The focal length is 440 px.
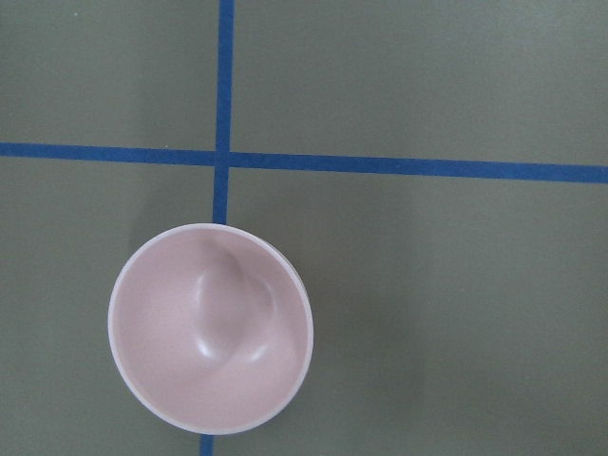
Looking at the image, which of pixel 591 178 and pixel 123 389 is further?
pixel 123 389

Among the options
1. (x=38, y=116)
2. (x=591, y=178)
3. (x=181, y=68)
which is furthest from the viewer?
(x=38, y=116)

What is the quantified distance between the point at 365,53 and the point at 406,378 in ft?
0.676

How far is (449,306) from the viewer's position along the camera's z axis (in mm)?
273

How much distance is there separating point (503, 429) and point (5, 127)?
1.301ft

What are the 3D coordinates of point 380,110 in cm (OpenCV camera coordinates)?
(4.7, -7.1, 27.0)

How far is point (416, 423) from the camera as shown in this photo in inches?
11.12

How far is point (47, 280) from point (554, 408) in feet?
1.156

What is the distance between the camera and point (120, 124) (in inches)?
11.81

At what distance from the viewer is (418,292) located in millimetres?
276

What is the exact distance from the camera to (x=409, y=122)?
0.879 feet

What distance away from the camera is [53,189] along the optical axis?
312 mm

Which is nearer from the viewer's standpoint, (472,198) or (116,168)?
(472,198)

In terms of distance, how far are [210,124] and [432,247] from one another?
0.164m

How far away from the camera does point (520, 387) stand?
0.270 m

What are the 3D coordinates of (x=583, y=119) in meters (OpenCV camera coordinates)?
(0.161, -0.062, 0.252)

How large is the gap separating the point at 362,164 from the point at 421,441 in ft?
0.597

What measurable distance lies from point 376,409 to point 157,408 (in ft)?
0.450

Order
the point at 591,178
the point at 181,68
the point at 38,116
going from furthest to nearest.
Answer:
the point at 38,116
the point at 181,68
the point at 591,178

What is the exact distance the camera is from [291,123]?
280mm

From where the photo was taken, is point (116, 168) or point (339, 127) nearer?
point (339, 127)

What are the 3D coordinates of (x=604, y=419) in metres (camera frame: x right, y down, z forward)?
(0.182, 0.117, 0.263)

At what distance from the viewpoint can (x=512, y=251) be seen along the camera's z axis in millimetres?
264
